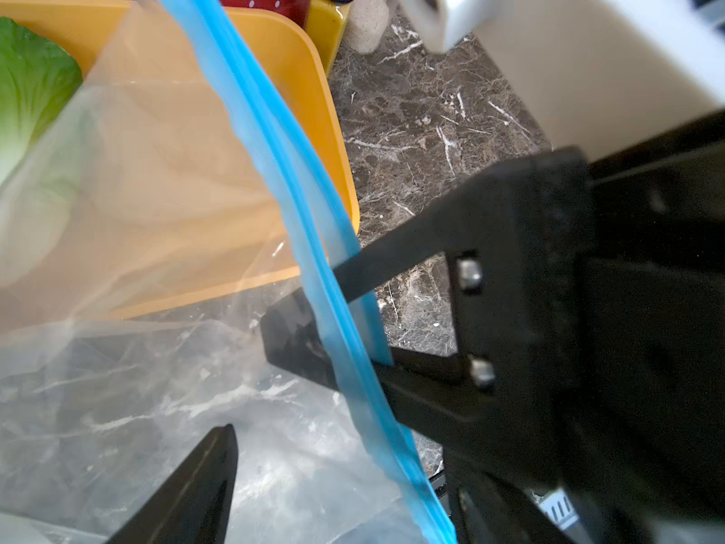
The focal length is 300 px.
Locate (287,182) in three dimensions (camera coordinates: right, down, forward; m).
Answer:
(-0.020, -0.022, 0.078)

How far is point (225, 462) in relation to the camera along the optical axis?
3.29 inches

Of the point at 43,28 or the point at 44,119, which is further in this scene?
the point at 43,28

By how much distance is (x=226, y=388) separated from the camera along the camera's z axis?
28.7cm

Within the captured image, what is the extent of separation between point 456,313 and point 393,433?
3.9 cm

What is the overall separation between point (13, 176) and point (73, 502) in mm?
244

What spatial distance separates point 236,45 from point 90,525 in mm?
354

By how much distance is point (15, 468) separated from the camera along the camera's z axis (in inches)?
8.68

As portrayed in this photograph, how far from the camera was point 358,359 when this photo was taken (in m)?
0.084

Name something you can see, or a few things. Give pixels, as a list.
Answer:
- blue zip strip (296,189)

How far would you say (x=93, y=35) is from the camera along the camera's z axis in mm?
249

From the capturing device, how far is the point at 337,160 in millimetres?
300

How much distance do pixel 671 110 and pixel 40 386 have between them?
0.389 metres

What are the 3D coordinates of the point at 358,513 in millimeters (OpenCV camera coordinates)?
(-6, 234, 315)

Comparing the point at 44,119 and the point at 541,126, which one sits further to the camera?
the point at 44,119

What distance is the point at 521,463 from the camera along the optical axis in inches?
2.63

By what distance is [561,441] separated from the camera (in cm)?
6.4
